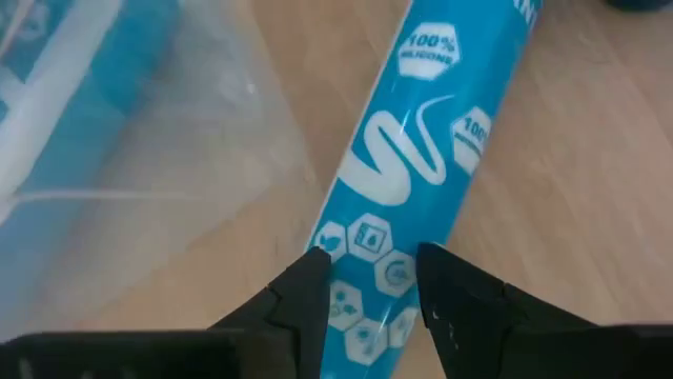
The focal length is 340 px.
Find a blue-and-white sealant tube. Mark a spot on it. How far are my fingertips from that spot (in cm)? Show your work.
Where the fingertips would meet: pixel (370, 252), depth ≈ 11.0 cm
Blue-and-white sealant tube: pixel (414, 152), depth ≈ 10.3 cm
Forward = object depth - fingertip depth = 10.3 - 11.0 = -0.7 cm
Right of the fingertips ≈ 1.3 cm
Down from the fingertips ≈ -3.1 cm
Total distance = sqrt(forward^2 + right^2 + down^2) = sqrt((-0.7)^2 + 1.3^2 + (-3.1)^2) = 3.4 cm
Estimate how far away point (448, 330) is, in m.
0.08
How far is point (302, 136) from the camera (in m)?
0.16
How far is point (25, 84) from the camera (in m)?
0.14
